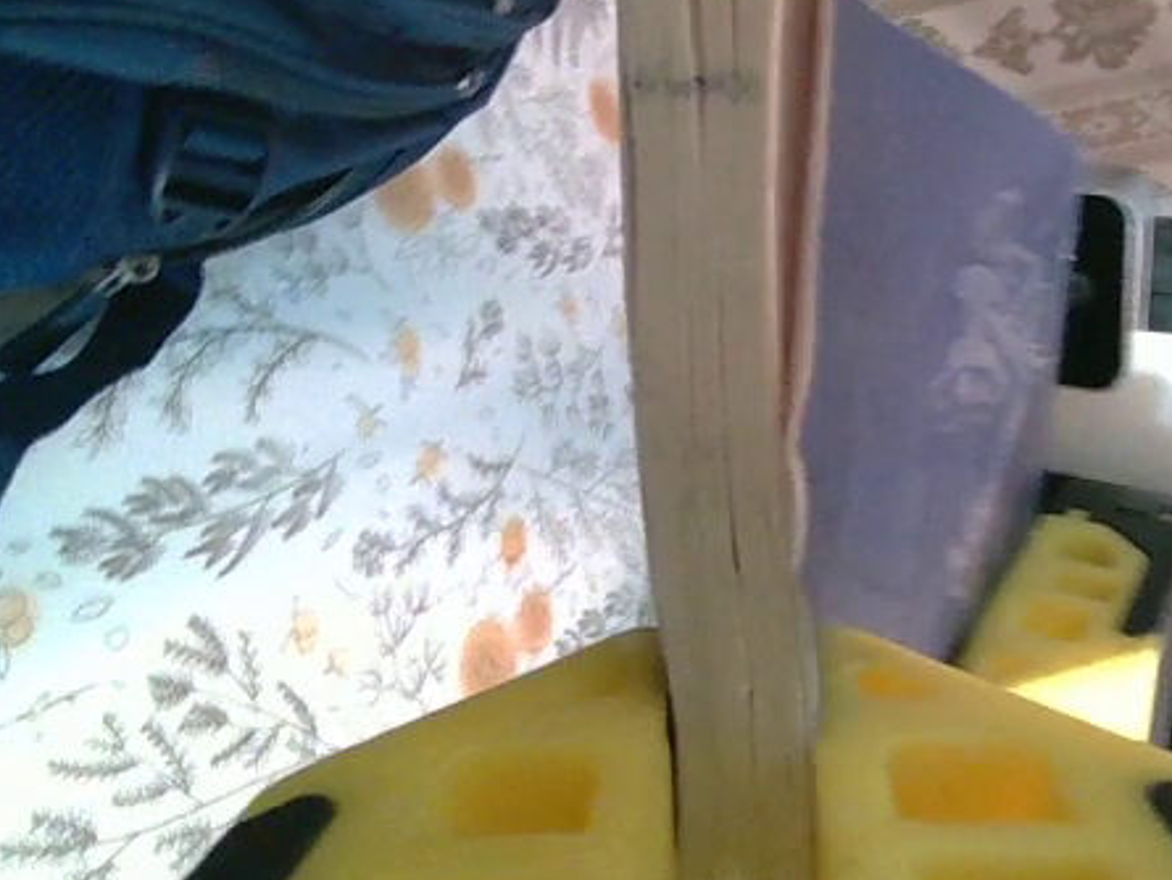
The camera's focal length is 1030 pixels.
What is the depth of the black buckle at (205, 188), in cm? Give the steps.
Real size ≈ 3.4 cm
Edges: (200, 236), (215, 108)
Apparent size = √((215 − 200)² + (236 − 108)²) = 129 px
Distance from the camera = focal length × real size ÷ apparent size = 1030 × 3.4 ÷ 129 = 27.1 cm
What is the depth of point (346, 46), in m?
0.276
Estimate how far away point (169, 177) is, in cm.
24.9
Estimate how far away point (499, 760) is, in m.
0.071
